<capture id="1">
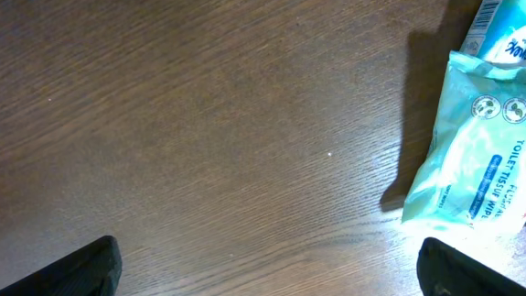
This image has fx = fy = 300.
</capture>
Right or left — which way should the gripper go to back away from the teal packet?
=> left
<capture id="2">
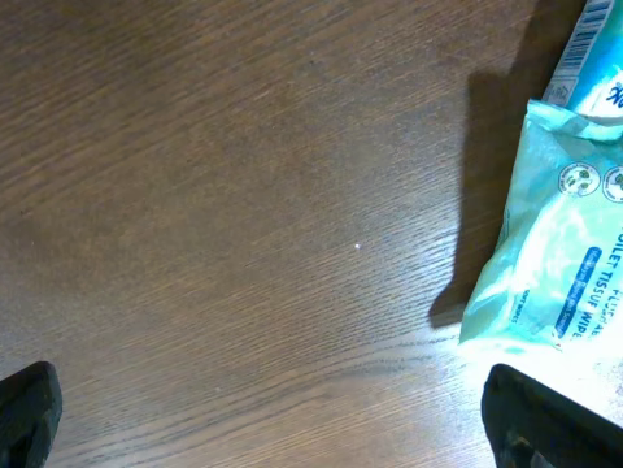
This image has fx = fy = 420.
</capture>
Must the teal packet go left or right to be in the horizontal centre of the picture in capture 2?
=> left
